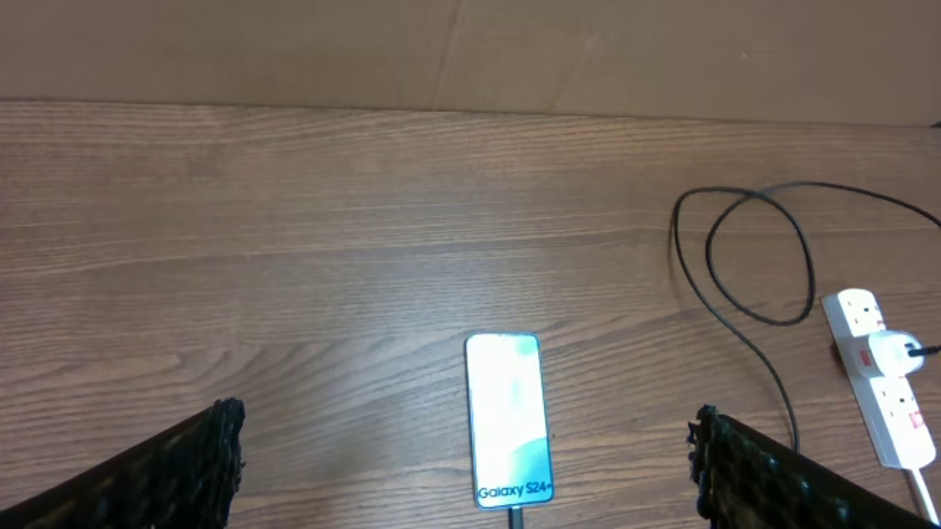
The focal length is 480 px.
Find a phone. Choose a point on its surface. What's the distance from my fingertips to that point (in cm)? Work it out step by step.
Where the fingertips would meet: pixel (467, 434), depth ~ 9.5 cm
Phone: pixel (505, 372), depth ~ 47.0 cm
Forward = object depth - fingertip depth = 47.0 - 9.5 = 37.5 cm
Right of the fingertips ~ 3.4 cm
Down from the fingertips ~ 7.2 cm
Distance = sqrt(forward**2 + right**2 + down**2) = sqrt(37.5**2 + 3.4**2 + 7.2**2) = 38.3 cm
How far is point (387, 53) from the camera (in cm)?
46.3
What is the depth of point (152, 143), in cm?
46.5
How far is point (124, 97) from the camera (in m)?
0.47
